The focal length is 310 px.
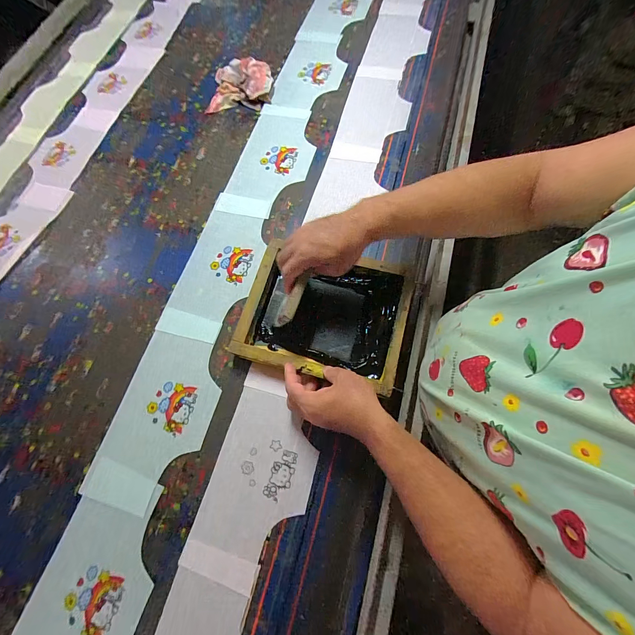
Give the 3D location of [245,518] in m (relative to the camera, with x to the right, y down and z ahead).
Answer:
(-0.106, 0.298, 0.458)

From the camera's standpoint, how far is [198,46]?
0.868m

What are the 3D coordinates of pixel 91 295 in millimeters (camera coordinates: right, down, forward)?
(-453, -45, 616)

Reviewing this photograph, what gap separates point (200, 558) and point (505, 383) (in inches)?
18.47

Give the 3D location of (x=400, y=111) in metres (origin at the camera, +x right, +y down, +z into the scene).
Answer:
(0.201, -0.498, 0.738)

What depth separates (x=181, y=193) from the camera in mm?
684

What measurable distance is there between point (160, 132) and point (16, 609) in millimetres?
932

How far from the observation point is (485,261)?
2.082ft

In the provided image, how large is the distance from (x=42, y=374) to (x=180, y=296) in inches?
11.13

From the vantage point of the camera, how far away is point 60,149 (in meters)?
0.771

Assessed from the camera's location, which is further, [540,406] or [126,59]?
[126,59]

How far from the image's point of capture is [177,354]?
55.3 cm

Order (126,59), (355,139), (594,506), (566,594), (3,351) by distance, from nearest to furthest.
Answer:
(594,506) → (566,594) → (3,351) → (355,139) → (126,59)

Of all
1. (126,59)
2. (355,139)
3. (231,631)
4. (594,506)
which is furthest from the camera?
(126,59)

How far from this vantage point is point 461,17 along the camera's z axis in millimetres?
809

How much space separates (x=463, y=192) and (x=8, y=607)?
86.8 centimetres

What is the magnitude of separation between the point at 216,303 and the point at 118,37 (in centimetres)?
97.8

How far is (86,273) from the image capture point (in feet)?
2.089

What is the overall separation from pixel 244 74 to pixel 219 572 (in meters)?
0.985

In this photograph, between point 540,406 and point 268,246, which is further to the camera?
point 268,246

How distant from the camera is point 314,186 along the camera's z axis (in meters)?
0.664

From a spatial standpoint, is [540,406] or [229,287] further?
[229,287]

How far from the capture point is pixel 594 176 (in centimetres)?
34.7
